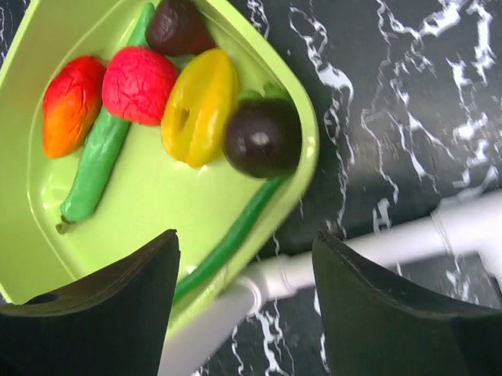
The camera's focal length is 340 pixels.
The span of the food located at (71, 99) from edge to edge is 2.0 inches.
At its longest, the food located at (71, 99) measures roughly 3.9 inches.
